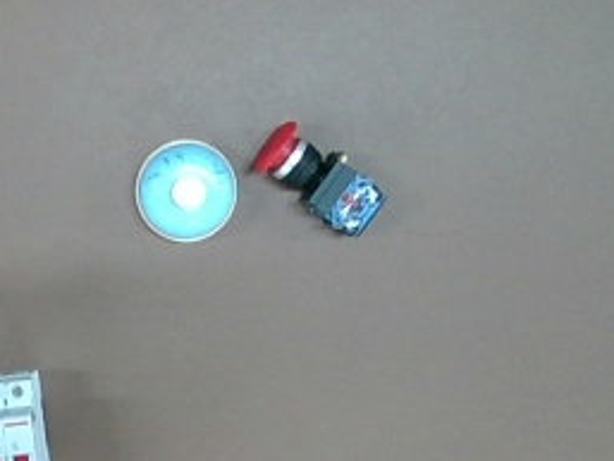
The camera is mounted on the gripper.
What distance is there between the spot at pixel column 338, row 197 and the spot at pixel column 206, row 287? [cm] 10 cm
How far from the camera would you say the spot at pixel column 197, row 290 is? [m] 0.60 m
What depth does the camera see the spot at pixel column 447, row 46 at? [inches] 25 in
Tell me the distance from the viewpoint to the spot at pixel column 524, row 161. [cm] 64 cm
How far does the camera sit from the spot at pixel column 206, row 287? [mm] 604 mm
